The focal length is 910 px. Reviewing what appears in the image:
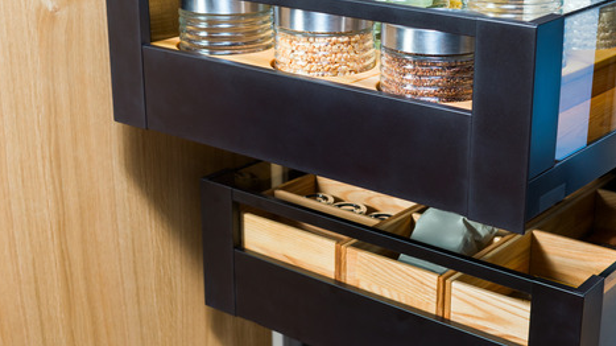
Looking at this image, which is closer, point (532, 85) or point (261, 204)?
point (532, 85)

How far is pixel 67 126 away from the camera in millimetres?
1111

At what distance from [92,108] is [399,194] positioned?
452mm

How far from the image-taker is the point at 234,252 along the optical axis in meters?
1.20

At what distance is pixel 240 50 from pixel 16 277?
0.38 metres

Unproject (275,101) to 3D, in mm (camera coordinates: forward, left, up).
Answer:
(947, 34, 75)

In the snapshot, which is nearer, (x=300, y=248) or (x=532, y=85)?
(x=532, y=85)

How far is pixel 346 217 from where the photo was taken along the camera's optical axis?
1.17 metres

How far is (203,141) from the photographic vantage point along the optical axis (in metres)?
1.04

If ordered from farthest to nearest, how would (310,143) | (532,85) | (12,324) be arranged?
(12,324) → (310,143) → (532,85)

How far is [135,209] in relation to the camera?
123cm

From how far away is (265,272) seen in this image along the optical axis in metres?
1.16

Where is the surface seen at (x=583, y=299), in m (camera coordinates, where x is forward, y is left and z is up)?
(0.86, -0.26, -0.12)

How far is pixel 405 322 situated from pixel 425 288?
0.05 meters

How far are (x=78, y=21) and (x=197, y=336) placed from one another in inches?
20.3

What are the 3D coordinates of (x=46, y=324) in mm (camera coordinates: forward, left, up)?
(1152, 324, -187)

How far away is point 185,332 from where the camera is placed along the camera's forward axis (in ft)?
4.41

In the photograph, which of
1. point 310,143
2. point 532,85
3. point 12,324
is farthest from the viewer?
point 12,324

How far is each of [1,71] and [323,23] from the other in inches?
14.5

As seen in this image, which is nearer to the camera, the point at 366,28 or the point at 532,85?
the point at 532,85

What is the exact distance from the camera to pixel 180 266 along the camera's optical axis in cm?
131

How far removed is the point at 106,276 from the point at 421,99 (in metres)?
0.56

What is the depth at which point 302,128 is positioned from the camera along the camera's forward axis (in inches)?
36.7
